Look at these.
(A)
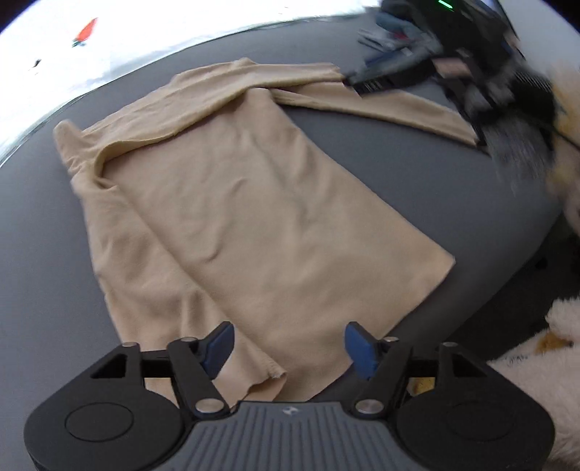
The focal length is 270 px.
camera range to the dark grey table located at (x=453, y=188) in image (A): 10.7 inches
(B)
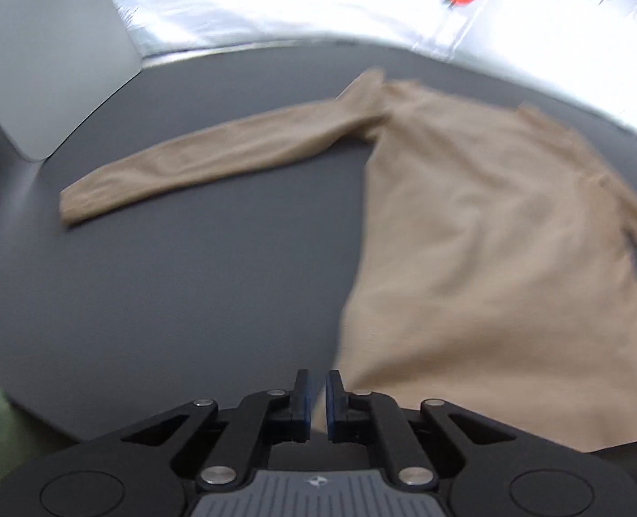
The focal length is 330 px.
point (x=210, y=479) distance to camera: 2.1 inches
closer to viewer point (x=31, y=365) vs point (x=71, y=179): point (x=31, y=365)
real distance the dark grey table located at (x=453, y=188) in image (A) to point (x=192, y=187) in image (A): 11.6 inches
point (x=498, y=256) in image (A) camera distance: 9.3 inches
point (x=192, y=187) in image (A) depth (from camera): 10.3 inches
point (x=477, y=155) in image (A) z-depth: 11.8 inches
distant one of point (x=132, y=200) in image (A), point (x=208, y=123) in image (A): point (x=208, y=123) in image (A)
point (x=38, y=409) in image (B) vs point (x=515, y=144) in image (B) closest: point (x=38, y=409) in image (B)
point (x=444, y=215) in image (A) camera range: 10.0 inches
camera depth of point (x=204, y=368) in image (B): 8.9 inches
